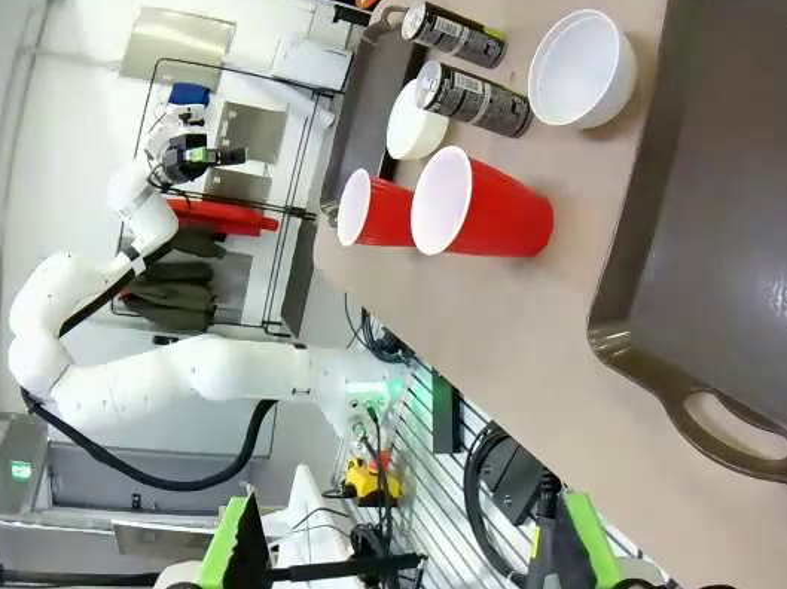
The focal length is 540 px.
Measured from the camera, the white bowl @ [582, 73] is 17.2 inches away.
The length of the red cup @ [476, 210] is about 5.1 inches.
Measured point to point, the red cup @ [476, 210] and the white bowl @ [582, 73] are 7.2 inches apart.
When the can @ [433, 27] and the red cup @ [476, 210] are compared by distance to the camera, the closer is the red cup.
